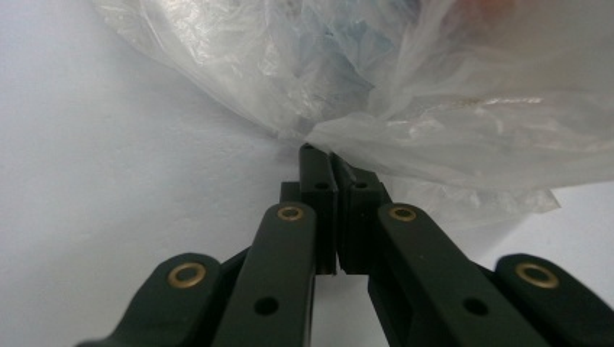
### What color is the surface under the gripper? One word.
White

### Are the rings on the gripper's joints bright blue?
No, the rings on the joints are a brass or gold color.

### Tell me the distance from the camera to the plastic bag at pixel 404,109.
That's 10.8 cm.

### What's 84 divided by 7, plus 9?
84 divided by 7, plus 9, is 21.

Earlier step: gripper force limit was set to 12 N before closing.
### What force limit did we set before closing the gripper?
The force limit was set to 12 N.

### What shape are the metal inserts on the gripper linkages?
They are round rings.

